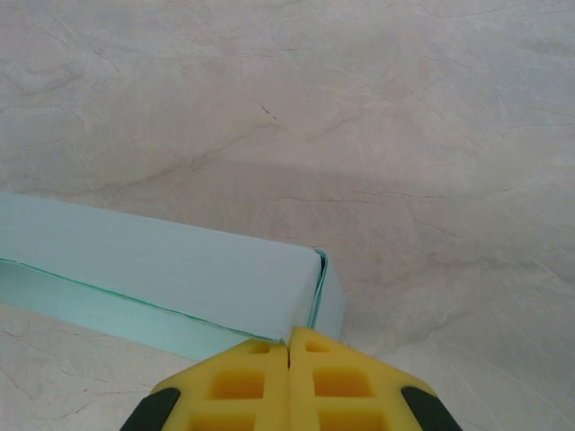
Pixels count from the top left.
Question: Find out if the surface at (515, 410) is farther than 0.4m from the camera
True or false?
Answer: false

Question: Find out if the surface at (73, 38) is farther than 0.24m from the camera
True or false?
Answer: true

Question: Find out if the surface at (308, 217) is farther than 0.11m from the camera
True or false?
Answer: true

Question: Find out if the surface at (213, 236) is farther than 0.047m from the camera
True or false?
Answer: true

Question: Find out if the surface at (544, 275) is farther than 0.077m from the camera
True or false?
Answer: true

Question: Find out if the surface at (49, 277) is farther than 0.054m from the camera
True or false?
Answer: true

